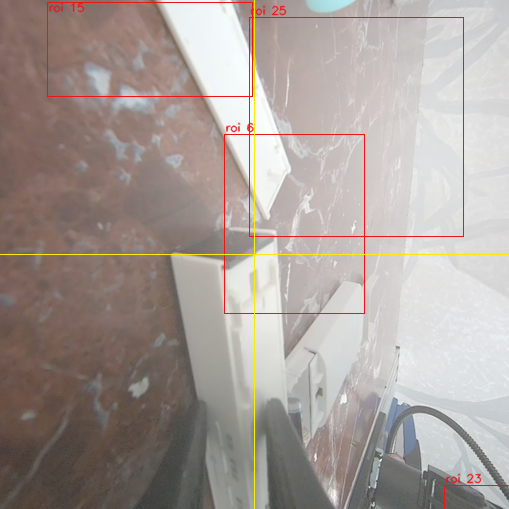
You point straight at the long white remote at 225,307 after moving 0.00 m left and 0.04 m up.
